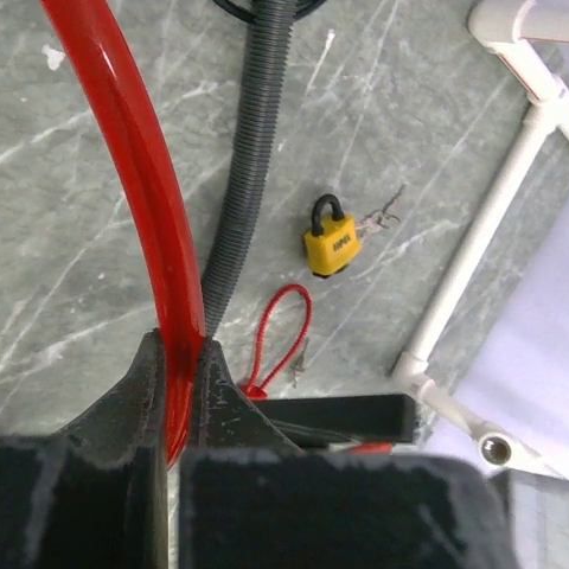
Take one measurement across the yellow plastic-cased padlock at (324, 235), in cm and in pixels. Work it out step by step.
Physical span: about 4.5 cm
Opposite edges: (305, 241), (354, 228)
Span in the image = sqrt((354 - 305)^2 + (241 - 228)^2) = 51 px
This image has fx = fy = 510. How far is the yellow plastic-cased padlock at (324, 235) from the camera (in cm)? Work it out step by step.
Distance from the camera = focal length * physical span / span in the image = 510 * 4.5 / 51 = 45.0 cm
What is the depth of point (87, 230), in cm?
32.3
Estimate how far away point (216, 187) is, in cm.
36.8
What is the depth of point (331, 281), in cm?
49.9
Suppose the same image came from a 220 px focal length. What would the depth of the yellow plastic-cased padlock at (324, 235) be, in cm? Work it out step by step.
Distance from the camera = focal length * physical span / span in the image = 220 * 4.5 / 51 = 19.4 cm
